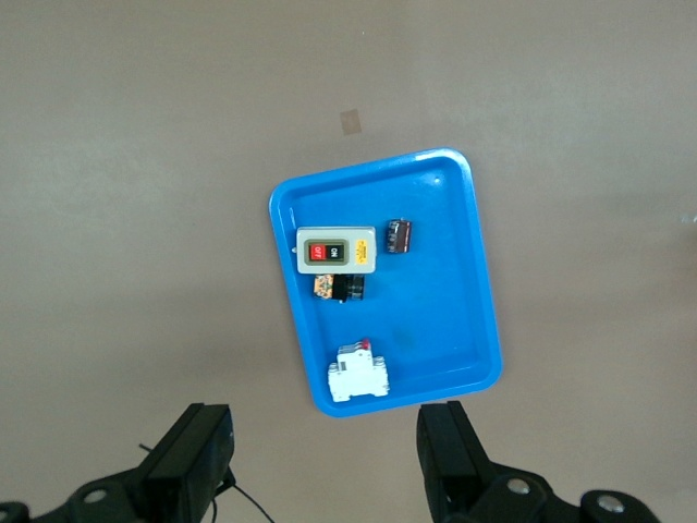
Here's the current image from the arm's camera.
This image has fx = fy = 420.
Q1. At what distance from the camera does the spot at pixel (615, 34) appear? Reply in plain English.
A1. Seen from the camera, the spot at pixel (615, 34) lies at a depth of 0.531 m.

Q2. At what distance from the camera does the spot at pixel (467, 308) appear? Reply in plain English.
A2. Seen from the camera, the spot at pixel (467, 308) lies at a depth of 0.585 m.

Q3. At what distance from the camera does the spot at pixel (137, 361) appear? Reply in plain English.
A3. Seen from the camera, the spot at pixel (137, 361) lies at a depth of 0.604 m.

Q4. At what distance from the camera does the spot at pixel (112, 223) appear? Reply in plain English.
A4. Seen from the camera, the spot at pixel (112, 223) lies at a depth of 0.573 m.

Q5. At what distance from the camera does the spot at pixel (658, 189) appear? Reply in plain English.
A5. Seen from the camera, the spot at pixel (658, 189) lies at a depth of 0.560 m.

